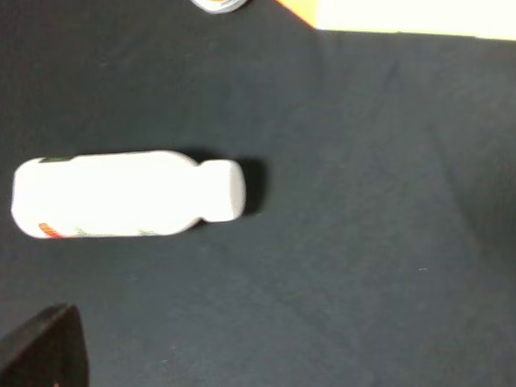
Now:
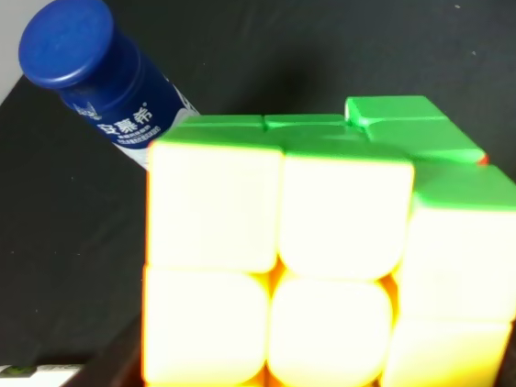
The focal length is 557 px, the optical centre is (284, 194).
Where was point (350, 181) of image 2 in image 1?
out of view
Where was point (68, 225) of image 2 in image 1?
[93, 39]
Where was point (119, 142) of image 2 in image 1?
out of view
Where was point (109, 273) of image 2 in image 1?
[137, 83]
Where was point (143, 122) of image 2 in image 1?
out of view
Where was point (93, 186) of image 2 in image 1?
[115, 2]
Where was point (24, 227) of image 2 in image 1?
[50, 43]
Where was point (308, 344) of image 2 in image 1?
out of view
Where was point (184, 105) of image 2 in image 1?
out of view
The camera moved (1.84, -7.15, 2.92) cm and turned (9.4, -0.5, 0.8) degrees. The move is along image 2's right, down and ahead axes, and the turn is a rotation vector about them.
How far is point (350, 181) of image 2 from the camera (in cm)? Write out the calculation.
In image 1: out of view, so can't triangulate
Estimated depth: about 7.9 cm
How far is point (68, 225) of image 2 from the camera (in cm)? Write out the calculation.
In image 1: (93, 39)
Lens distortion: small
Corrected for the turn = (93, 39) rotated by (-9.4, 0.5, -0.8) degrees = (103, 137)
Disparity in y = 137 - 225 = -88 px
Pixels from centre = 137 - 194 = -57 px
Depth = (focal length * move down - pixels from centre * move ahead) / disparity = (557 * (-7.15) - (-57) * 2.92) / (-88) = (-3982.55 - (-166.44)) / (-88) = -3816.11 / (-88) = 43.4 cm
